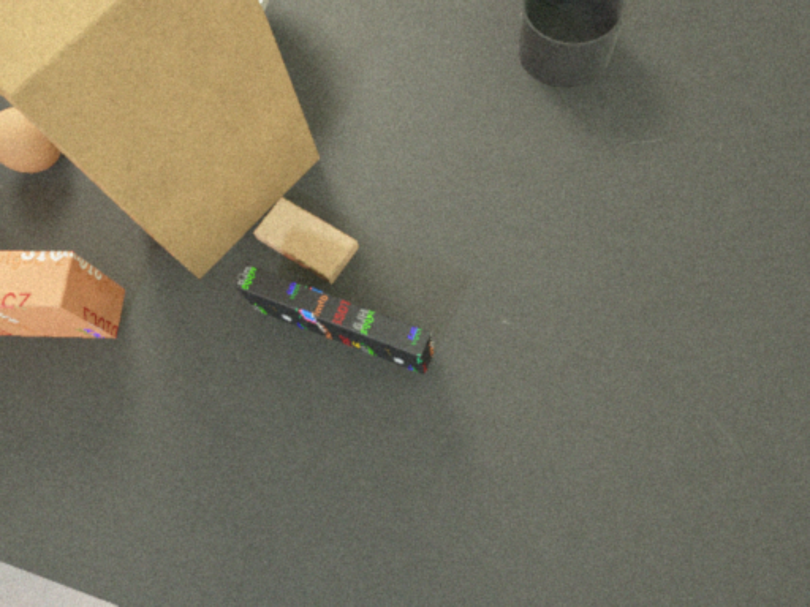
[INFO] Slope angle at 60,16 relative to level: 0°
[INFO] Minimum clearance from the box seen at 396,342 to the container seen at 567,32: 18.7 cm
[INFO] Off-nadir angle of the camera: 19°
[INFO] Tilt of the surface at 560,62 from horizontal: 89°
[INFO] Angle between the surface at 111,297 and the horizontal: 90°
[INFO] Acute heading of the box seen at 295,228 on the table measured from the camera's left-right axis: 34°
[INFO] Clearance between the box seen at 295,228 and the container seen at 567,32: 15.7 cm
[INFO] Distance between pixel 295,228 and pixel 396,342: 10.6 cm
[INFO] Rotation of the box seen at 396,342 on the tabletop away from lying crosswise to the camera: 22°
